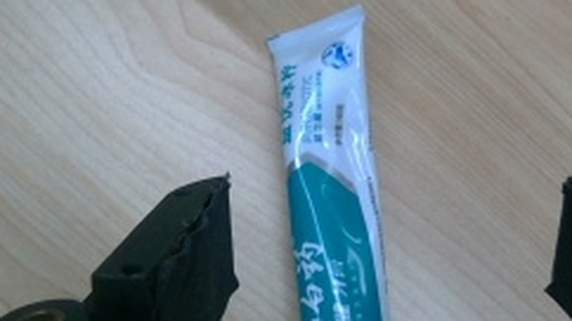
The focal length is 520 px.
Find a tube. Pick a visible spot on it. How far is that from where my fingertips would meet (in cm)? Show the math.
Where the fingertips would meet: pixel (391, 206), depth ≈ 11.2 cm
Tube: pixel (329, 249), depth ≈ 18.2 cm
Ahead = object depth - fingertip depth = 18.2 - 11.2 = 7.0 cm
Right of the fingertips ≈ -1.6 cm
Down from the fingertips ≈ 1.9 cm
Total distance = sqrt(ahead^2 + right^2 + down^2) = sqrt(7.0^2 + (-1.6)^2 + 1.9^2) = 7.4 cm
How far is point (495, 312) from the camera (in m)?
0.215
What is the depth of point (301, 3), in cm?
23.8
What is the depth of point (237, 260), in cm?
20.2
